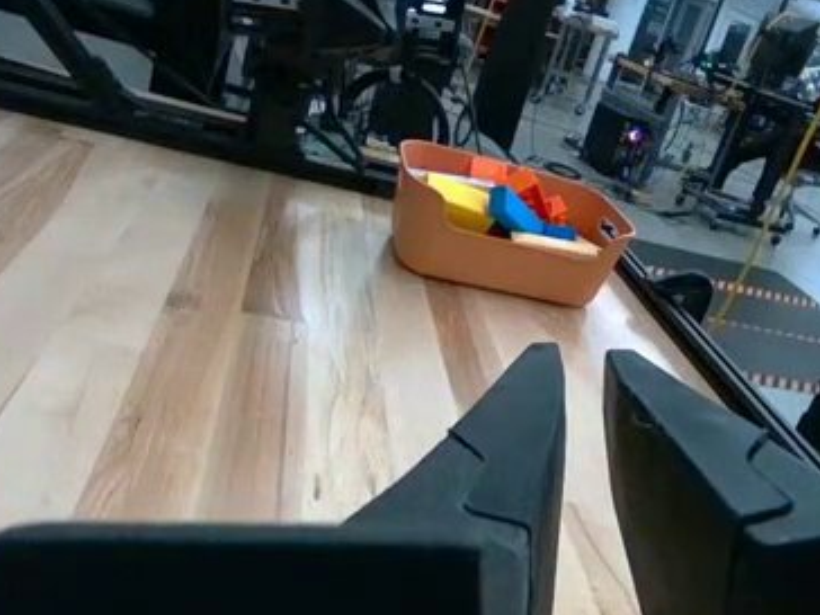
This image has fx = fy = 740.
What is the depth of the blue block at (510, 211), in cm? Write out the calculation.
True size ≈ 4.7 cm
Opposite edges: (492, 193), (531, 233)
Apparent size = sqrt((531 - 492)^2 + (233 - 193)^2) = 56 px
Distance = focal length * true size / apparent size = 740 * 4.7 / 56 = 62.1 cm
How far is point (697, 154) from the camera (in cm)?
521.5
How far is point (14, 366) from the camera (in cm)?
34.4
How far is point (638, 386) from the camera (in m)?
0.09
